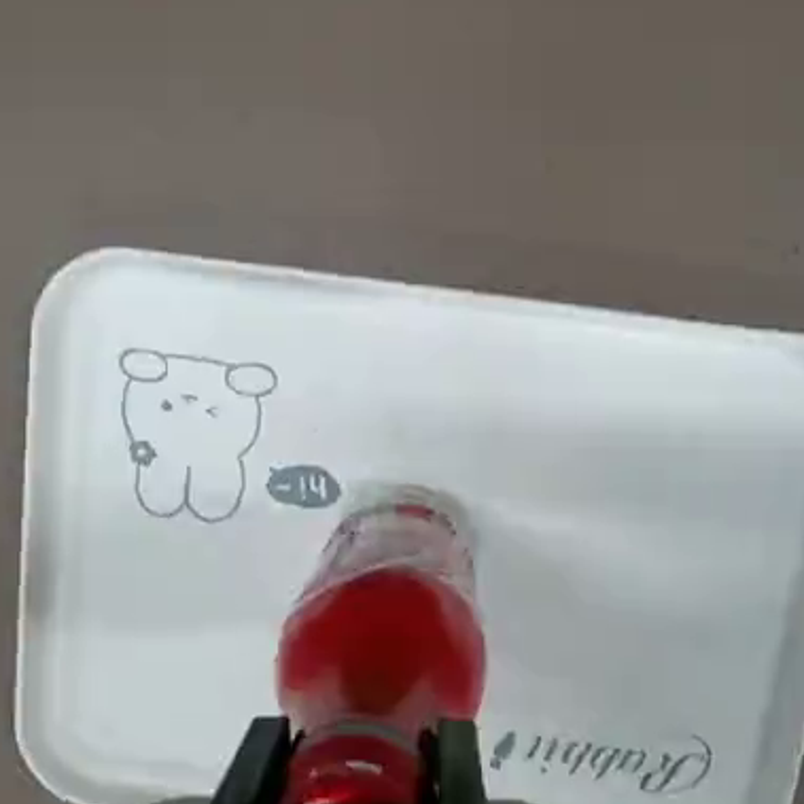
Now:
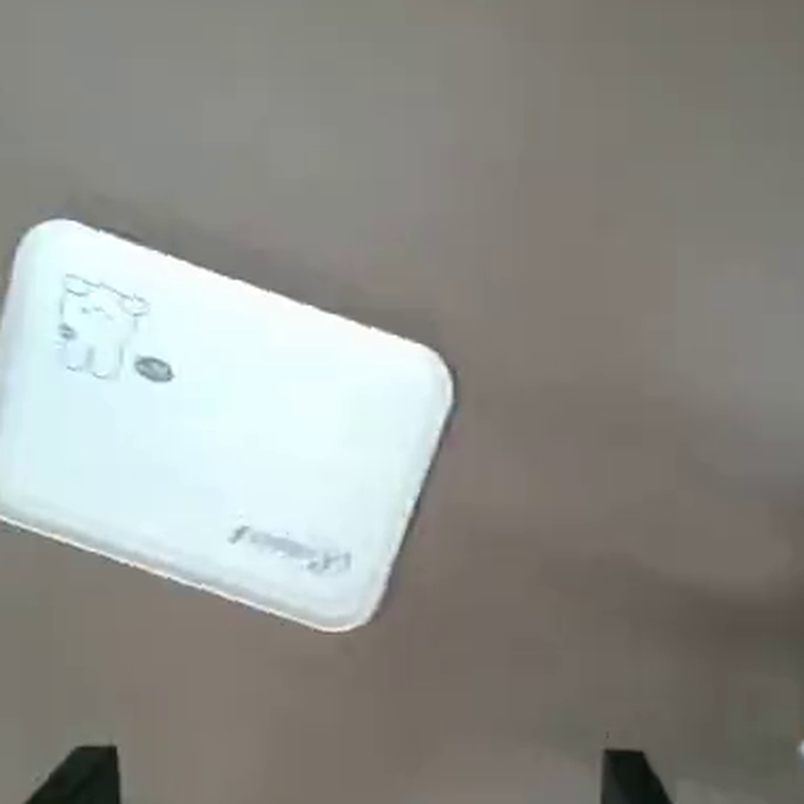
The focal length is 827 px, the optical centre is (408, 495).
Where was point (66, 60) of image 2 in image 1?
out of view
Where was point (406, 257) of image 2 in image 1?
[742, 184]
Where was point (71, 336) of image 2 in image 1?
[148, 456]
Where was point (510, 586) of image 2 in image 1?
out of view
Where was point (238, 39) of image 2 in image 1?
out of view
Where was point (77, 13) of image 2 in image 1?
out of view
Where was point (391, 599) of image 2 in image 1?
out of view
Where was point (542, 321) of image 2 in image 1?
out of view
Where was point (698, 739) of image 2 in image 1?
out of view
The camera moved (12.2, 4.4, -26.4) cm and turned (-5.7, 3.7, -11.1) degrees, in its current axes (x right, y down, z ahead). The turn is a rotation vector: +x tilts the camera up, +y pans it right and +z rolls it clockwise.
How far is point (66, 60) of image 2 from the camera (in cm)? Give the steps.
In image 1: out of view, so can't triangulate
Depth ≈ 52.4 cm
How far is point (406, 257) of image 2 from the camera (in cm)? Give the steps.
In image 1: (742, 184)
Lens distortion: small
Without the rotation = (742, 184) rotated by (5.7, -3.7, 11.1) degrees = (755, 164)
Disparity in x = 755 - 406 = 349 px
Pixels from centre = 755 - 408 = 347 px
Depth = (focal length · move right - pixels from centre · move ahead) / disparity = (827 · 12.2 - 347 · (-26.4)) / 349 = (10089.4 - (-9160.8)) / 349 = 19250.2 / 349 = 55.2 cm
